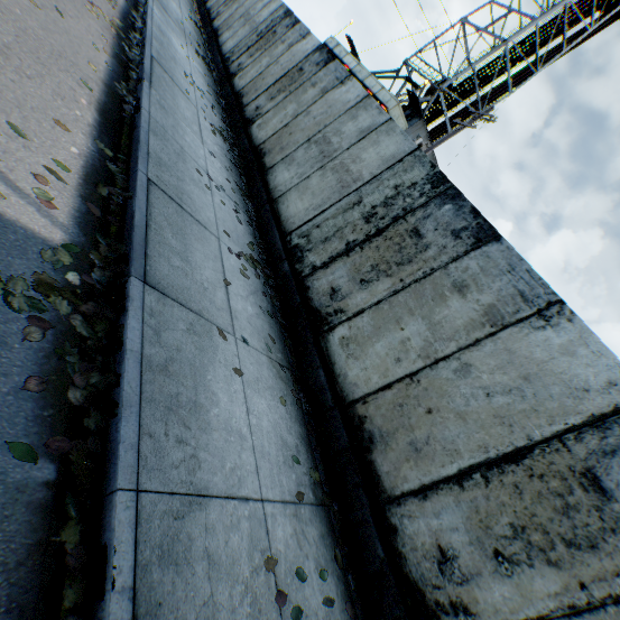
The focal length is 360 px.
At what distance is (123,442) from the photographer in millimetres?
2307

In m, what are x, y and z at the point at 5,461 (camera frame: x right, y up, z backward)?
(-1.61, -0.80, -1.87)

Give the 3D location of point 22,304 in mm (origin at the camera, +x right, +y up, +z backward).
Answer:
(-1947, 40, -2384)

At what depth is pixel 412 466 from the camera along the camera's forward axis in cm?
417

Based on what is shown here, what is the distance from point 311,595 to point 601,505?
2.71 meters

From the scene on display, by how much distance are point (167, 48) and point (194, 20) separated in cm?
1005

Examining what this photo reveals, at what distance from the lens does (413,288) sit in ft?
17.0

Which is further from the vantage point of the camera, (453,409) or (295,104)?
(295,104)

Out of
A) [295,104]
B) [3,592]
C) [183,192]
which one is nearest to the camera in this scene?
[3,592]

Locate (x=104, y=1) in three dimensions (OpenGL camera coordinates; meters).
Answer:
(-4.16, 6.24, -7.10)

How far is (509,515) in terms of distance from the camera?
3570mm

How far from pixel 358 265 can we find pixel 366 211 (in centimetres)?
112

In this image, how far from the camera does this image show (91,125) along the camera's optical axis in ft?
14.1

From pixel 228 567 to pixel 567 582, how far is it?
2.93 meters

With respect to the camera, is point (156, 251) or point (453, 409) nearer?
point (156, 251)

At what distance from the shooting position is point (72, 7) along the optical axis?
219 inches

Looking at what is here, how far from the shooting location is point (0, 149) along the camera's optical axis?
9.44 feet

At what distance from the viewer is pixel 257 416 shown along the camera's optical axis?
12.7 ft

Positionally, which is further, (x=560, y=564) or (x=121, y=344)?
(x=560, y=564)

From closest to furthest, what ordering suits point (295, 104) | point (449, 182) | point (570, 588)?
point (570, 588) → point (449, 182) → point (295, 104)

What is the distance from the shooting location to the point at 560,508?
3418 millimetres

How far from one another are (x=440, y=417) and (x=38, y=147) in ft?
16.5

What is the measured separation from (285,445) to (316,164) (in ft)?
19.4
